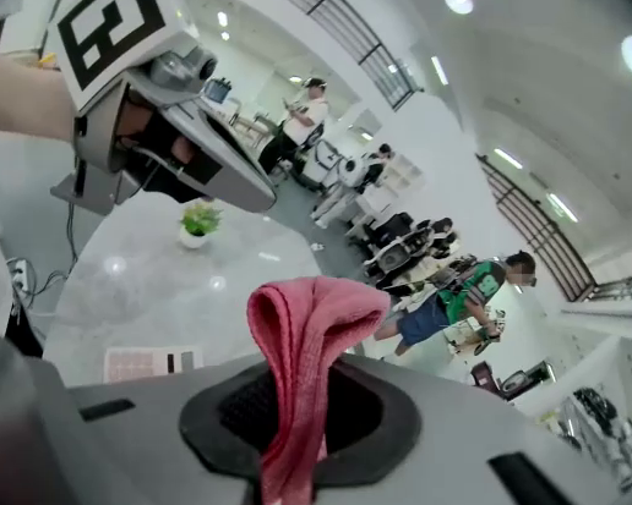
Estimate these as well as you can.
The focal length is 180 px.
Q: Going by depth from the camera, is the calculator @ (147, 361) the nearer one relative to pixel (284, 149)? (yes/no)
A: yes
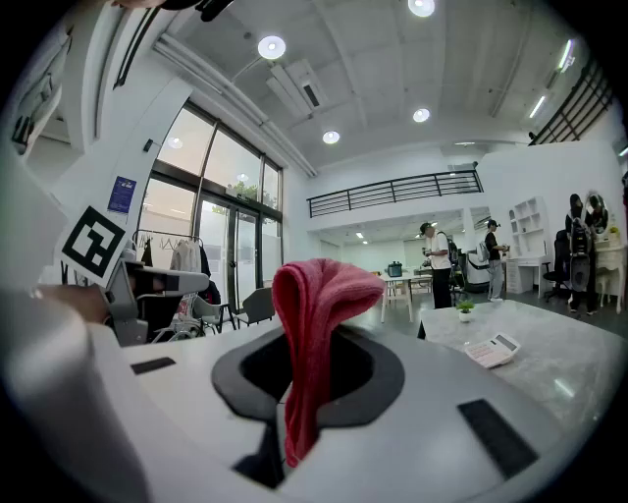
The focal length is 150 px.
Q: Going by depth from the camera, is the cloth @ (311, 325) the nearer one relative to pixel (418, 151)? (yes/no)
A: yes
